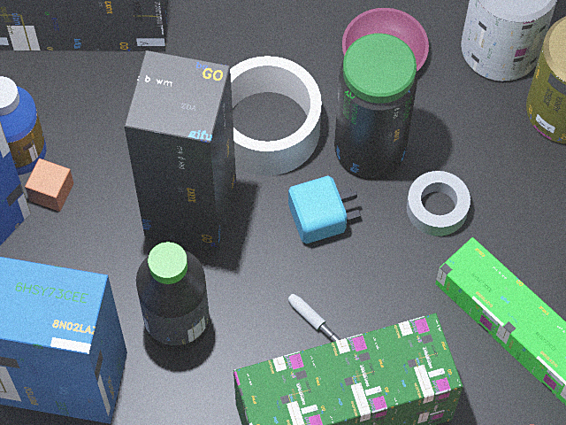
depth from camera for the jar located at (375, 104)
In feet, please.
4.2

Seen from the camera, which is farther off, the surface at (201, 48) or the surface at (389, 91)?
surface at (201, 48)

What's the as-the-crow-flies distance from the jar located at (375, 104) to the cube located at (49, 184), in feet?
1.0

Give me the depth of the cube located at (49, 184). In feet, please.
4.5

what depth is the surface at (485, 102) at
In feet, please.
4.7

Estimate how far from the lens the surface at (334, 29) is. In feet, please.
4.8

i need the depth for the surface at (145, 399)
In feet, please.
4.3

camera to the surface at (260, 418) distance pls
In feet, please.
4.0

